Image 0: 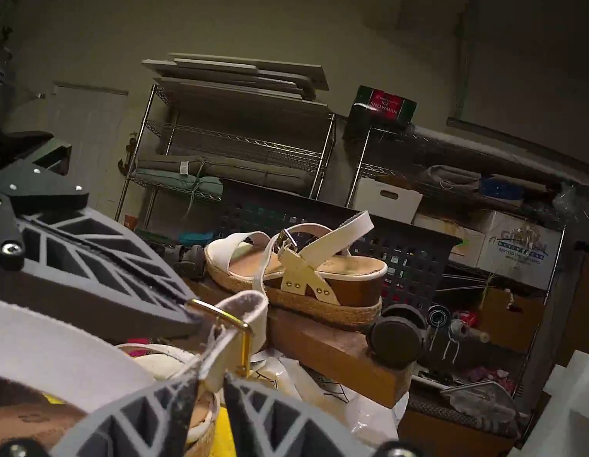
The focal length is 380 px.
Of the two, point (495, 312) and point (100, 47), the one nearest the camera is point (495, 312).
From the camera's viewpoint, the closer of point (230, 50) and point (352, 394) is point (352, 394).
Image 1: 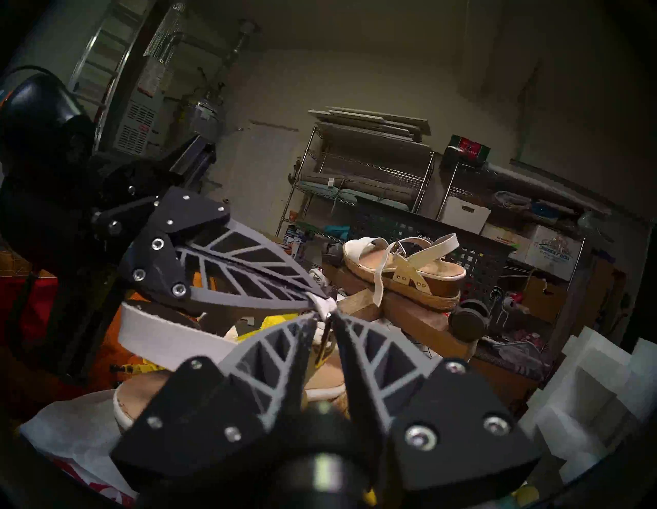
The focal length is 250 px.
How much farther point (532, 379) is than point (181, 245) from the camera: 1.15 meters.
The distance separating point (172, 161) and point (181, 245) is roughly 0.05 meters.
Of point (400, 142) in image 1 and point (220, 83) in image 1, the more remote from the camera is point (220, 83) in image 1.
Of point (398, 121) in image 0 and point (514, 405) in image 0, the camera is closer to point (514, 405) in image 0.
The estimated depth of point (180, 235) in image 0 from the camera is 2.59 meters.
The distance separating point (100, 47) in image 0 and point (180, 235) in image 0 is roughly 1.83 meters.
